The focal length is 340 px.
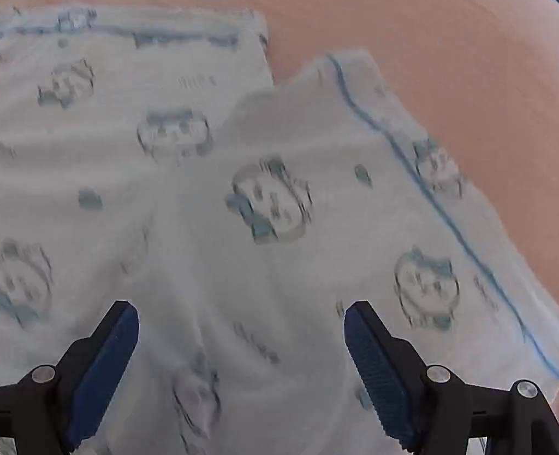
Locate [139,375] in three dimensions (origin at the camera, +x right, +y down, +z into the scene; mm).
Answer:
(-51, 57, 110)

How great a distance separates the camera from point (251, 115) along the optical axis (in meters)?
0.166

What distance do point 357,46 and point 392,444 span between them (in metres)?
0.234

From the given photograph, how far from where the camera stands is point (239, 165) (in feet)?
0.501

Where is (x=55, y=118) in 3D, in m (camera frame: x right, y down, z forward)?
(-0.126, -0.062, 0.152)

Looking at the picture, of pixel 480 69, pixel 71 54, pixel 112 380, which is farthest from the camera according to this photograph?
pixel 480 69

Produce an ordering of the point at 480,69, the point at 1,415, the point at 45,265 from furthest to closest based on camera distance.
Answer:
the point at 480,69
the point at 45,265
the point at 1,415

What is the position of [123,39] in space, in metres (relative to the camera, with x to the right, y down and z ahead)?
(-0.104, -0.129, 0.185)

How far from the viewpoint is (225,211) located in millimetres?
142

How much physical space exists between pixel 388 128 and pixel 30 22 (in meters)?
0.305

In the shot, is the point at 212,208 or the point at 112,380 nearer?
the point at 112,380

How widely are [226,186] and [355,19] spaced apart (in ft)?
0.606

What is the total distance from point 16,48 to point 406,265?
0.311m

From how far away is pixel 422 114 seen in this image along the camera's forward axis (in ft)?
0.610

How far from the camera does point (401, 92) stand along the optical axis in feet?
0.628

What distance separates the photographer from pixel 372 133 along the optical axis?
0.562ft

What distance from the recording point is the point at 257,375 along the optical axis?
117mm

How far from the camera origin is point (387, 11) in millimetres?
239

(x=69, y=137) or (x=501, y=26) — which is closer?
(x=69, y=137)

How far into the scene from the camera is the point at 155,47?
0.602 ft

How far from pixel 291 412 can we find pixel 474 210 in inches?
5.36

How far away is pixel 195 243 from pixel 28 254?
0.080 meters

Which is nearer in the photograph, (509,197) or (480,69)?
(509,197)
